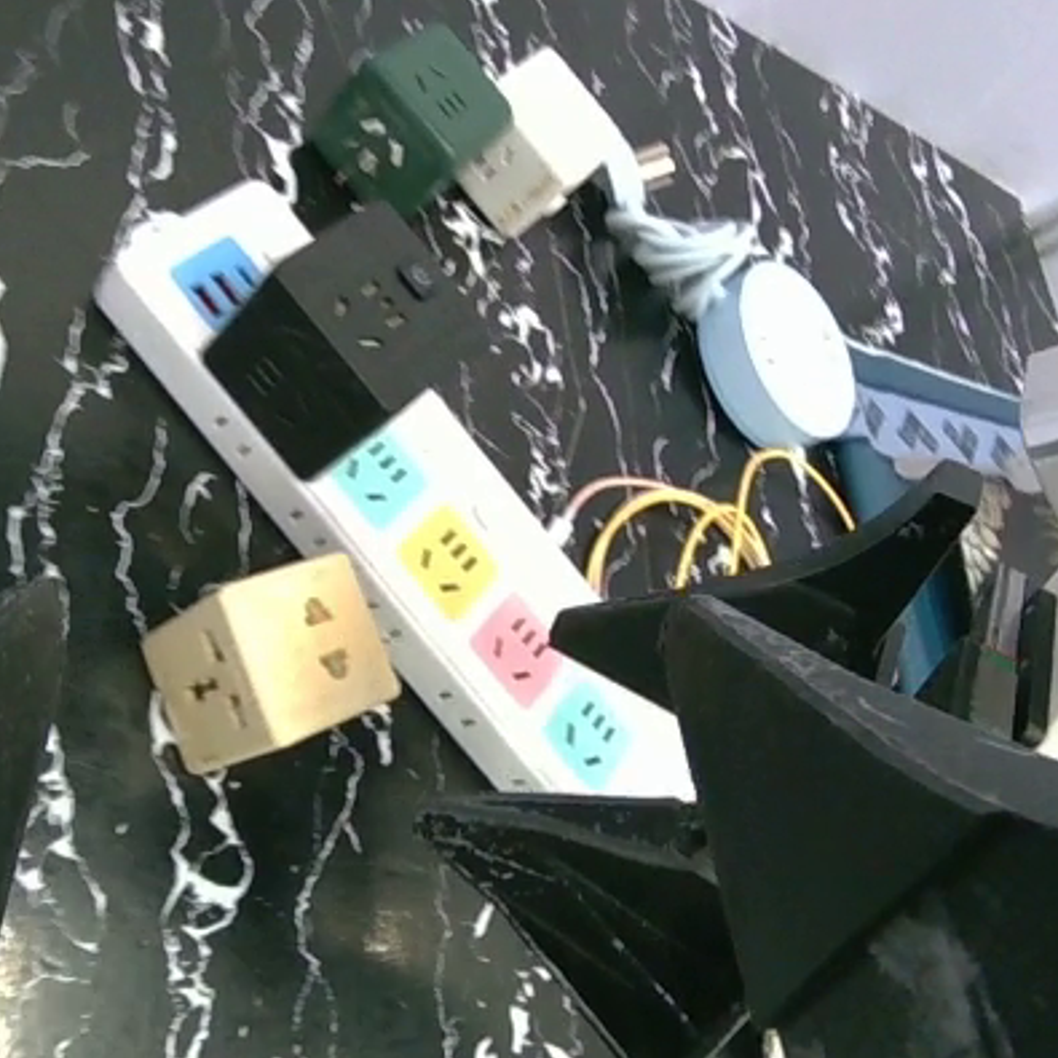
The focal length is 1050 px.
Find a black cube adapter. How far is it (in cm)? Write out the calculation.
Position in the image: (354, 328)
Edge pixels: (244, 411), (437, 262)
Span in pixels = √((437 - 244)² + (411 - 262)²) = 244 px
True span ≈ 8.0 cm
Distance = focal length · true span / span in pixels = 1050 · 8.0 / 244 = 34.4 cm
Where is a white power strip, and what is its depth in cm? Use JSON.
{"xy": [467, 582], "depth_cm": 38.1}
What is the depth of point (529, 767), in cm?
36.8
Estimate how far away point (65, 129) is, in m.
0.396
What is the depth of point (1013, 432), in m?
0.725
